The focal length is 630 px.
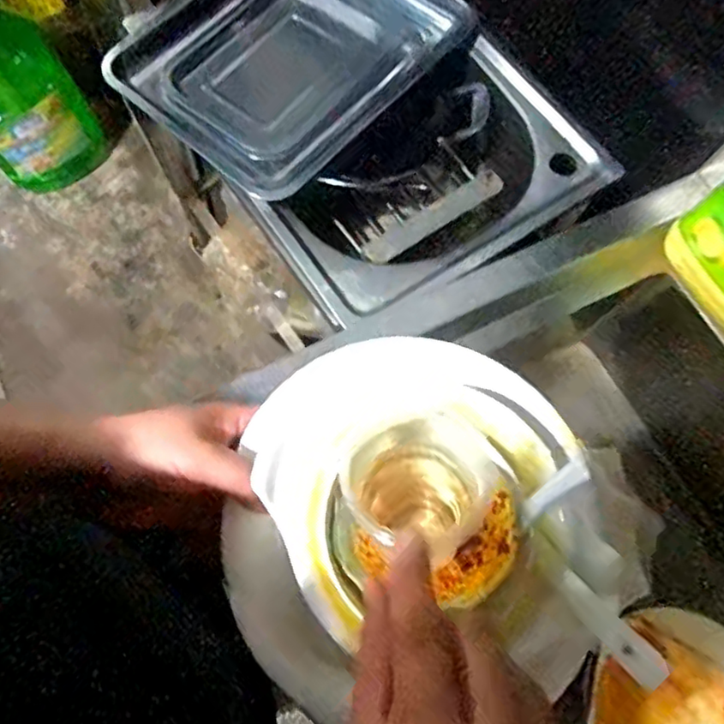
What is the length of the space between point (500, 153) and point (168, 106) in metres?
0.408

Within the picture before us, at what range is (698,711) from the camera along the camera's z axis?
694mm

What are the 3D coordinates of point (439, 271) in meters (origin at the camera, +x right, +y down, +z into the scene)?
(0.083, -0.100, 0.693)

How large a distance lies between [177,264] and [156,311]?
12.6 centimetres

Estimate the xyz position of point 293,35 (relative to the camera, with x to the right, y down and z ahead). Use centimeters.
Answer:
(-8.8, -41.1, 77.7)

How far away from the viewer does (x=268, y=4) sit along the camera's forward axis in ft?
2.608

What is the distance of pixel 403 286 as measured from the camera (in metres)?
0.687

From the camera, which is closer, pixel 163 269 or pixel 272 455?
pixel 272 455

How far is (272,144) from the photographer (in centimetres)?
73.7

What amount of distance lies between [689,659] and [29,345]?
57.08 inches

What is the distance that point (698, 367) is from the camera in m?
0.768

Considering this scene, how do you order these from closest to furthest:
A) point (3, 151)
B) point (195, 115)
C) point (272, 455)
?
point (272, 455) < point (195, 115) < point (3, 151)

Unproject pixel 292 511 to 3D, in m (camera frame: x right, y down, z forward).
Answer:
(-0.037, 0.077, 0.327)

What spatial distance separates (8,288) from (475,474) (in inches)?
60.55

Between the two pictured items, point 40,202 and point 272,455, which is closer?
point 272,455

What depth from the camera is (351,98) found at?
75.8 centimetres

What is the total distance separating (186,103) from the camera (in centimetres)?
73.6

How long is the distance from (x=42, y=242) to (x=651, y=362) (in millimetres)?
1417

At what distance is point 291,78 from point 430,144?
18.8cm

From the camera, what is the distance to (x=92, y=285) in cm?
151.8

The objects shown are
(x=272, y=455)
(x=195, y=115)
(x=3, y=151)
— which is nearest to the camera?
(x=272, y=455)

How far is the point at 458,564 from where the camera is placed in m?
0.355

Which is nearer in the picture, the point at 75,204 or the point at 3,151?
the point at 3,151
